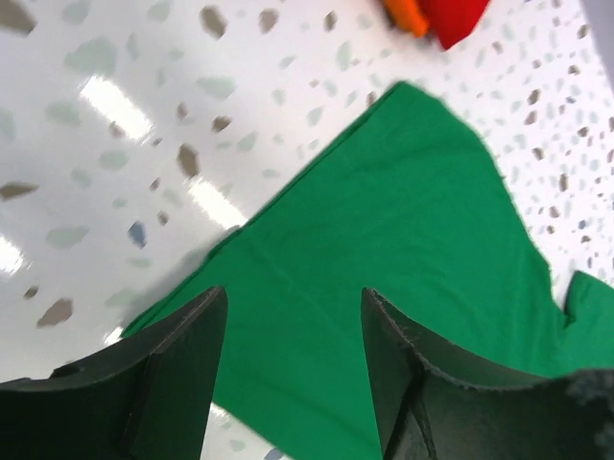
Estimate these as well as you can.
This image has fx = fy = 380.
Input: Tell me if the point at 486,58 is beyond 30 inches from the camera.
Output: No
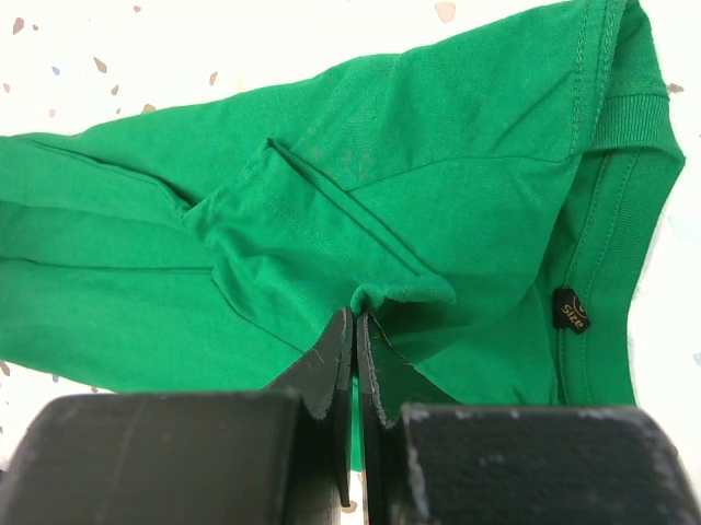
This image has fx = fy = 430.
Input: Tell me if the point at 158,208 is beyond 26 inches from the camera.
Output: No
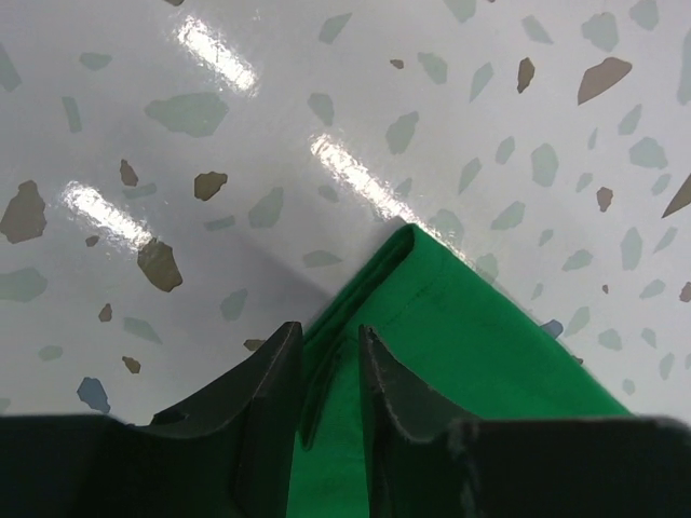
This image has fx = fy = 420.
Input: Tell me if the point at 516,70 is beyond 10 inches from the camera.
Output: No
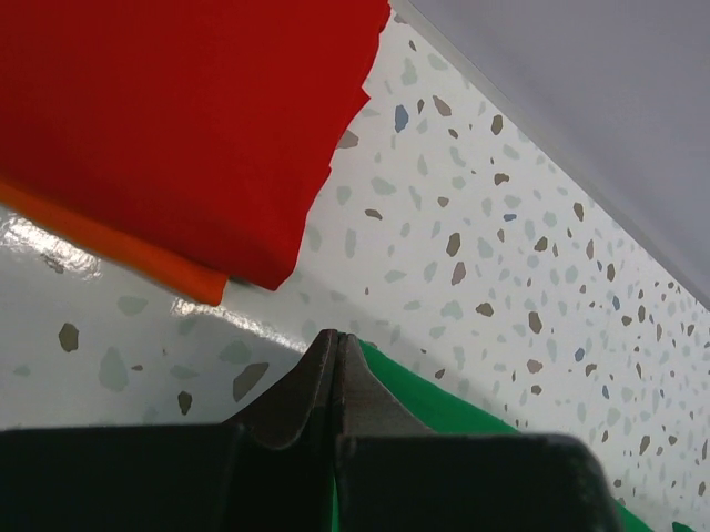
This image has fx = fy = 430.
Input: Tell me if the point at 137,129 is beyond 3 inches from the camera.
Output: Yes
